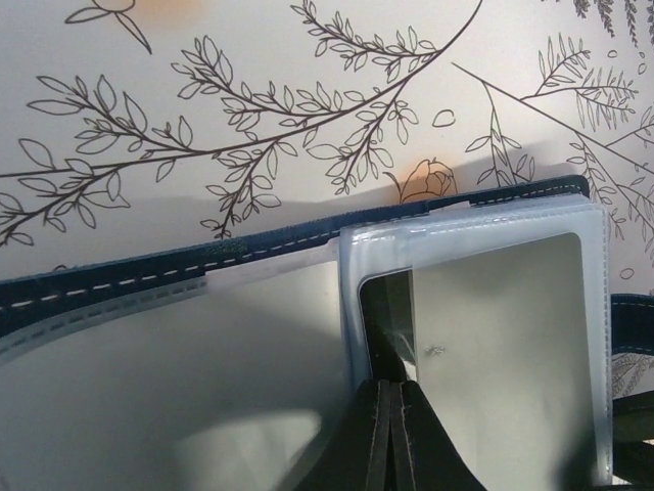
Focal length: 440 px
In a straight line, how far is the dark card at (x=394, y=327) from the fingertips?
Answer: 1.7cm
